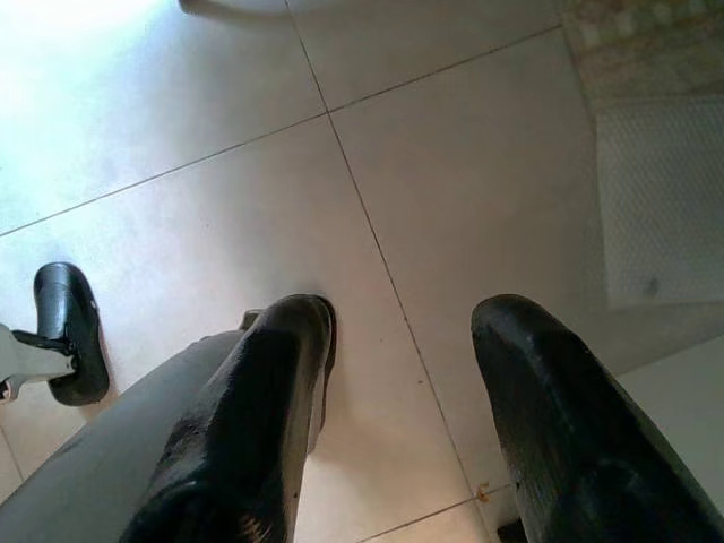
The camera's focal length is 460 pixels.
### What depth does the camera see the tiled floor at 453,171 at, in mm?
634 millimeters.

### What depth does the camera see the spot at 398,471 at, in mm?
659 millimeters.

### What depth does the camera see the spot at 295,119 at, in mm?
625 millimeters.

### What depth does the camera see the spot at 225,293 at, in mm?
630 millimeters.

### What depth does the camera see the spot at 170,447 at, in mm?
67 millimeters.

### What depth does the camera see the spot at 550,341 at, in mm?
74 millimeters.

